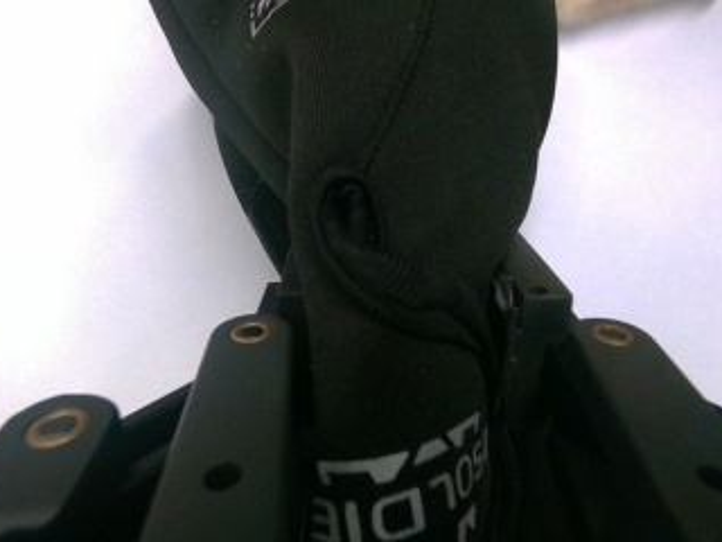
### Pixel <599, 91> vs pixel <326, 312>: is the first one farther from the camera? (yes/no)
Yes

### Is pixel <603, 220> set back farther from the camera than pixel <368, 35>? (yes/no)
Yes

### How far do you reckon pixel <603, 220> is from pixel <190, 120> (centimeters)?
14.7

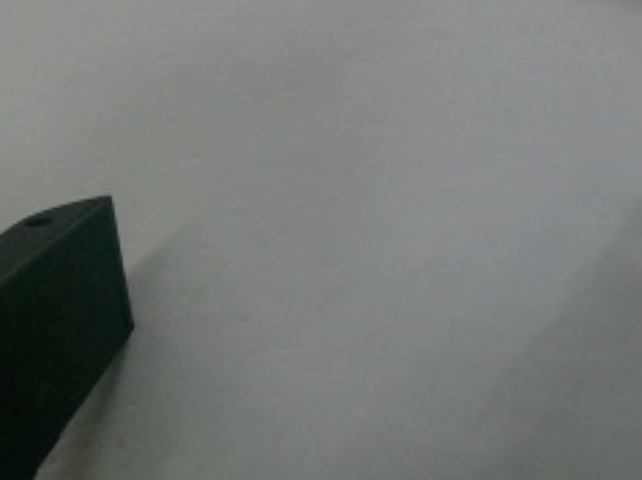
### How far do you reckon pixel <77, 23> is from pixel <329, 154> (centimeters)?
6.1

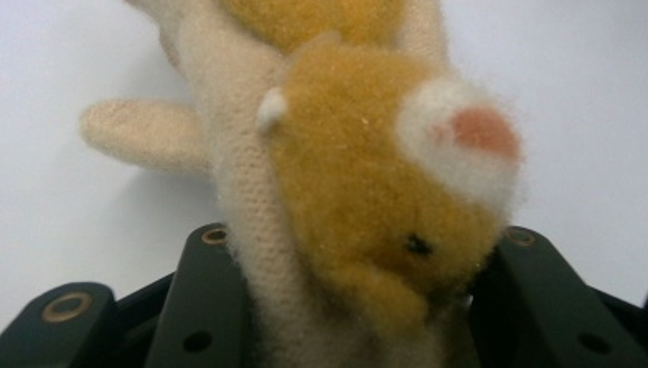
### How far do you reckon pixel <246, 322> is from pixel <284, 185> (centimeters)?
2.5

